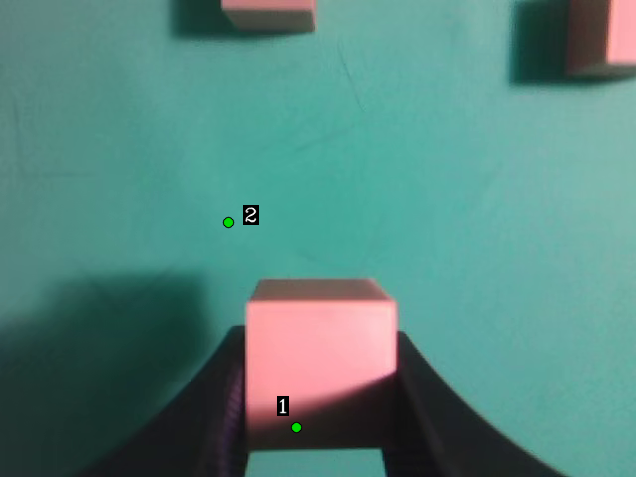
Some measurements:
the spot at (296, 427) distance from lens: 3.8 inches
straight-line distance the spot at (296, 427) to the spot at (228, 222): 4.4 inches
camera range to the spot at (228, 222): 7.7 inches
